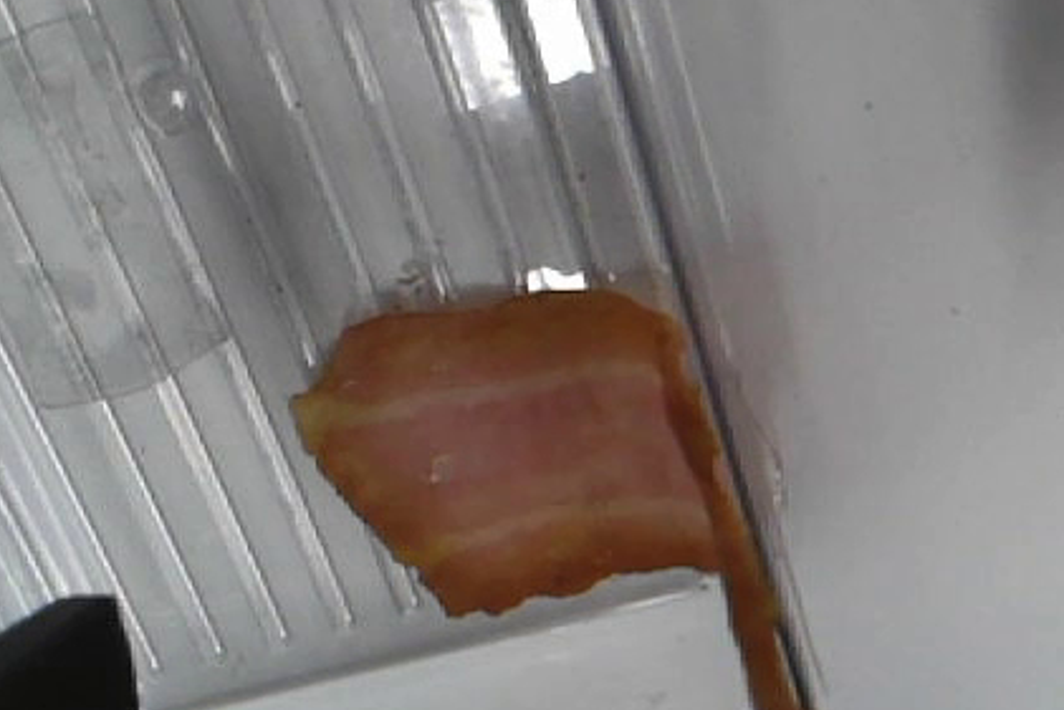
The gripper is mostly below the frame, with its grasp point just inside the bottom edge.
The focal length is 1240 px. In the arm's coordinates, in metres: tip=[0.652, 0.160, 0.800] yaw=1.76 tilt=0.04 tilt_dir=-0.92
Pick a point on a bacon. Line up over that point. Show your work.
Bacon: at (521, 456)
Spot straight below the gripper: (634, 407)
Gap right in the image ≈ -0.016 m
Gap up in the image ≈ -0.007 m
Image right, in the arm's axes = (cos(yaw), sin(yaw)) = (cos(1.76), sin(1.76)) = (-0.188, 0.982)
Image up, in the arm's axes = (-sin(yaw), cos(yaw)) = (-0.982, -0.188)
Move = gap right × image right + gap up × image up = -0.016 × (-0.188, 0.982) + (-0.007) × (-0.982, -0.188) = (0.010, -0.014) m
New position = tip + move = (0.652, 0.160) + (0.010, -0.014) = (0.662, 0.146) m
Length of the move = √(0.010² + (-0.014)²) = 0.017 m
Lined up before the move (within 0.02 m)? 0.017 < 0.02, so yes
